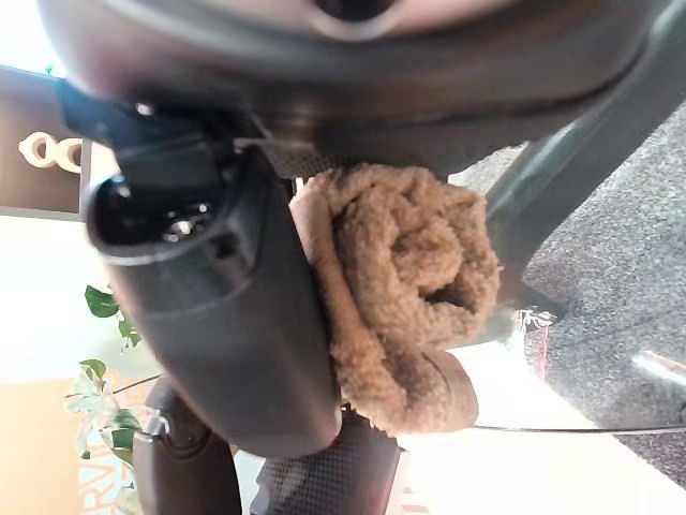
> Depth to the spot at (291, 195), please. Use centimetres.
7.9 cm.
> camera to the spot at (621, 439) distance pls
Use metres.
0.505 m.
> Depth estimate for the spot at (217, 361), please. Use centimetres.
6.4 cm.
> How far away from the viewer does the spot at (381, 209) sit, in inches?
2.8 in.
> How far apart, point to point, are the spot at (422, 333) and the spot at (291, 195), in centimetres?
4.5 cm.
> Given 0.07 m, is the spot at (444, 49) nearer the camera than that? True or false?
True.
